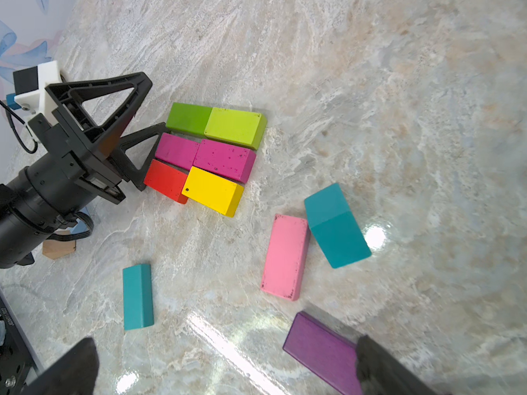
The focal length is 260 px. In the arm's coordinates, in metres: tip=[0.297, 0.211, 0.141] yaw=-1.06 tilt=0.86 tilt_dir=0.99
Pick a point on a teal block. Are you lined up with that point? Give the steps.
Teal block: at (335, 226)
Spot straight below the gripper: (307, 316)
Offset right in the image ≈ 0.026 m
Offset up in the image ≈ 0.059 m
Image right, in the arm's axes = (cos(yaw), sin(yaw)) = (cos(-1.06), sin(-1.06)) = (0.489, -0.872)
Image up, in the arm's axes = (-sin(yaw), cos(yaw)) = (0.872, 0.489)
Move = offset right * image right + offset up * image up = 0.026 * (0.489, -0.872) + 0.059 * (0.872, 0.489) = (0.064, 0.006) m
New position = tip + move = (0.297, 0.211) + (0.064, 0.006) = (0.361, 0.217) m
Distance to move = sqrt(0.064^2 + 0.006^2) = 0.064 m
Lined up (within 0.02 m)? 0.064 >= 0.02, so no
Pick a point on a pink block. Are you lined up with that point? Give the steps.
Pink block: at (286, 257)
Spot straight below the gripper: (307, 316)
Offset right in the image ≈ -0.014 m
Offset up in the image ≈ 0.040 m
Image right, in the arm's axes = (cos(yaw), sin(yaw)) = (cos(-1.06), sin(-1.06)) = (0.489, -0.872)
Image up, in the arm's axes = (-sin(yaw), cos(yaw)) = (0.872, 0.489)
Move = offset right * image right + offset up * image up = -0.014 * (0.489, -0.872) + 0.040 * (0.872, 0.489) = (0.028, 0.032) m
New position = tip + move = (0.297, 0.211) + (0.028, 0.032) = (0.325, 0.243) m
Distance to move = sqrt(0.028^2 + 0.032^2) = 0.043 m
Lined up (within 0.02 m)? 0.043 >= 0.02, so no
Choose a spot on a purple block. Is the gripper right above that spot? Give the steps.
Purple block: at (322, 356)
Spot straight below the gripper: (307, 316)
Offset right in the image ≈ 0.008 m
Offset up in the image ≈ -0.024 m
Image right, in the arm's axes = (cos(yaw), sin(yaw)) = (cos(-1.06), sin(-1.06)) = (0.489, -0.872)
Image up, in the arm's axes = (-sin(yaw), cos(yaw)) = (0.872, 0.489)
Move = offset right * image right + offset up * image up = 0.008 * (0.489, -0.872) + (-0.024) * (0.872, 0.489) = (-0.017, -0.019) m
New position = tip + move = (0.297, 0.211) + (-0.017, -0.019) = (0.280, 0.192) m
Distance to move = sqrt((-0.017)^2 + (-0.019)^2) = 0.025 m
Lined up (within 0.02 m)? 0.025 >= 0.02, so no
